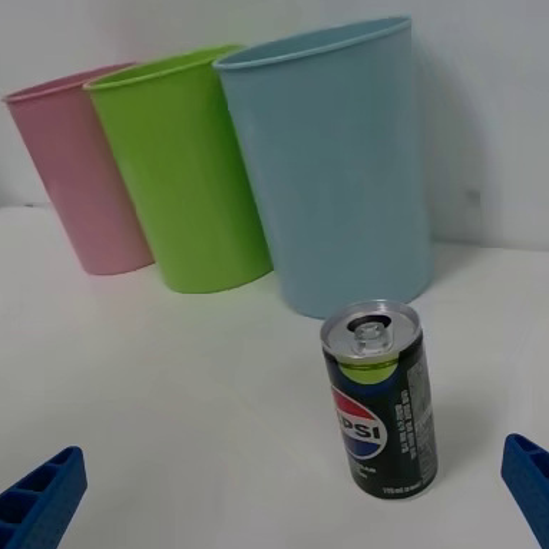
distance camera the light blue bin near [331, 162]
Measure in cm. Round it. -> 42 cm
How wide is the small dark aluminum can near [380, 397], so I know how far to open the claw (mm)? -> 51 mm
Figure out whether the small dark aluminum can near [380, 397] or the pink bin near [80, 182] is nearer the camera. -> The small dark aluminum can
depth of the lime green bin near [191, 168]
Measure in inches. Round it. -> 21 in
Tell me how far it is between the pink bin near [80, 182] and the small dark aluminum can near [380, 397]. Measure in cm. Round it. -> 48 cm
